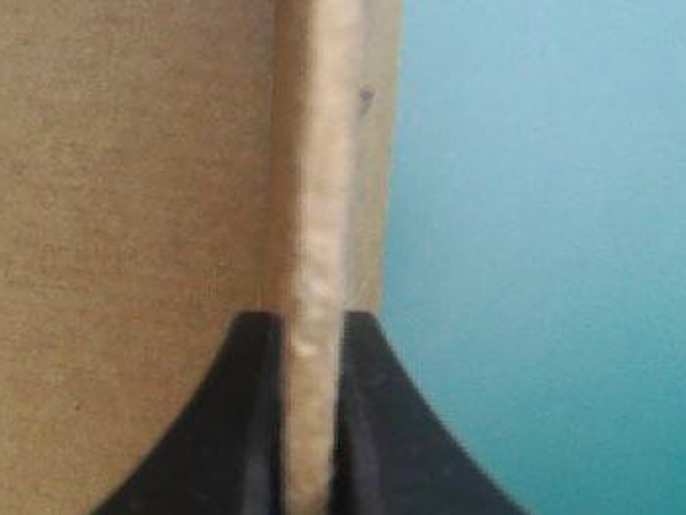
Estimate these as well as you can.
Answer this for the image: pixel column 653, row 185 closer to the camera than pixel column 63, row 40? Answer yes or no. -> no
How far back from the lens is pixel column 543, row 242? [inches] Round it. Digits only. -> 11
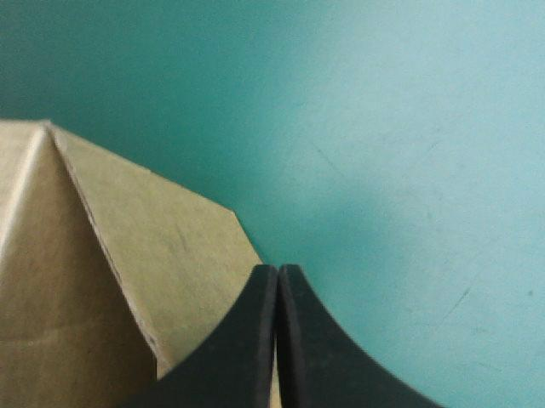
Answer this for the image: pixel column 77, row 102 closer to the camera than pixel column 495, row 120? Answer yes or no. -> no
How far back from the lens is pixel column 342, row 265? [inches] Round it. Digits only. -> 11
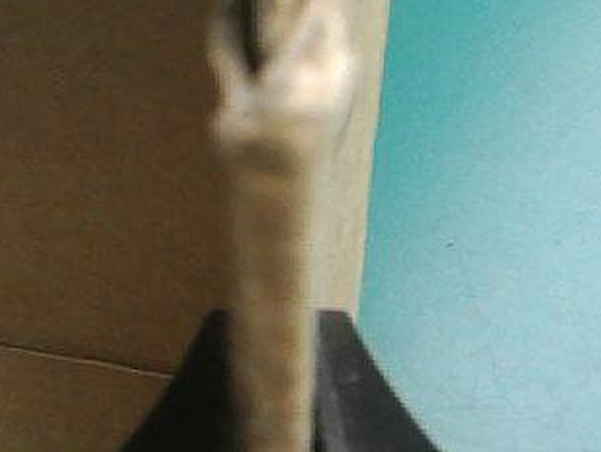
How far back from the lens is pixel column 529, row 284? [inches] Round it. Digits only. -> 10
